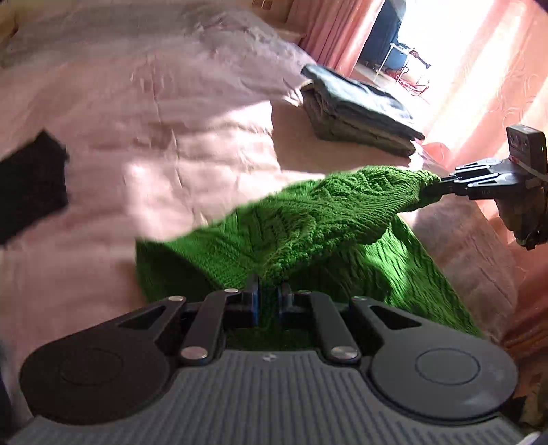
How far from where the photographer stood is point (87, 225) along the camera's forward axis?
0.887 ft

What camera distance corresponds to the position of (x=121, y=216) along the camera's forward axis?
0.295 meters

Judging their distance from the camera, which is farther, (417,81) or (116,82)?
(417,81)

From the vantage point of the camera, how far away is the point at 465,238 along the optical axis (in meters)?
0.448

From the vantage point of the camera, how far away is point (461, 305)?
32.6 centimetres

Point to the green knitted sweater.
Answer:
(308, 219)

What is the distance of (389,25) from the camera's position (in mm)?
1241

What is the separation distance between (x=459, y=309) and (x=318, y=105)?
0.511 metres

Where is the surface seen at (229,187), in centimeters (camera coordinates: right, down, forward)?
(-6.3, -5.4, 39.0)

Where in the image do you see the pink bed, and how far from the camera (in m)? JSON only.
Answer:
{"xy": [171, 136], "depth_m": 0.422}

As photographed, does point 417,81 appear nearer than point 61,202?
No

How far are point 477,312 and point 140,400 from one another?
1.650 ft

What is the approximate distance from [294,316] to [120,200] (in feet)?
1.014

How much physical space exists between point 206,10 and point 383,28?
118.6 centimetres

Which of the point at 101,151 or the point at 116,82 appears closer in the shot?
the point at 101,151

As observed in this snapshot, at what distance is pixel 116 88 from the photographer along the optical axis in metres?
0.470

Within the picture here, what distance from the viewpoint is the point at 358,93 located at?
57.2 cm

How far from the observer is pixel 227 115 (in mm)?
502

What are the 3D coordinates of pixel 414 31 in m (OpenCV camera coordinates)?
(1.079, -1.434, 1.311)
